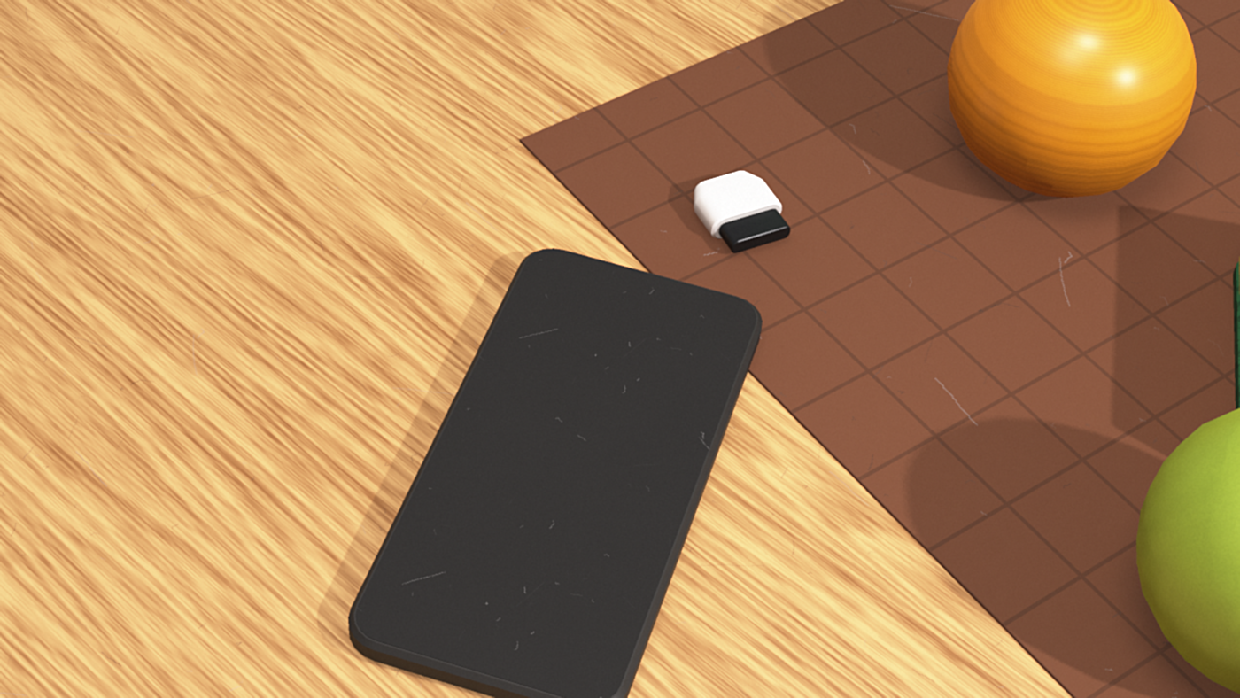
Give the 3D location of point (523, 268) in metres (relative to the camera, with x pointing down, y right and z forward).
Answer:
(-0.025, -0.030, 0.667)

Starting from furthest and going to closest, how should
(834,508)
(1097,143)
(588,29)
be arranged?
1. (588,29)
2. (1097,143)
3. (834,508)

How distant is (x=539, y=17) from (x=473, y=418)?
196 millimetres

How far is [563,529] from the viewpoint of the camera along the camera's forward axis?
0.599 meters

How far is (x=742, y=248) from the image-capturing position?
0.686 m

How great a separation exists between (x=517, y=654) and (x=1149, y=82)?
268 millimetres

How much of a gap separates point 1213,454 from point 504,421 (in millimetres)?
197

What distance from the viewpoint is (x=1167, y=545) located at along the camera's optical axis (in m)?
0.559

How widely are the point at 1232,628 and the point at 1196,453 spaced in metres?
0.047

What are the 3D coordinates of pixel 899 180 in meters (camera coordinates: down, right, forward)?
(-0.056, 0.092, 0.718)

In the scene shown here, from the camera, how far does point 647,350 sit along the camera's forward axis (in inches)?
25.47

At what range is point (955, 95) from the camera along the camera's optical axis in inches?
27.46

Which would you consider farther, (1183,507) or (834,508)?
(834,508)

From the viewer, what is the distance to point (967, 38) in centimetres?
69.0

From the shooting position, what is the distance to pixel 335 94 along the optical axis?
0.729m

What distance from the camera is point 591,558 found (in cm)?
59.3

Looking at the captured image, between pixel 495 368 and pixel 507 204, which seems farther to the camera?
pixel 507 204
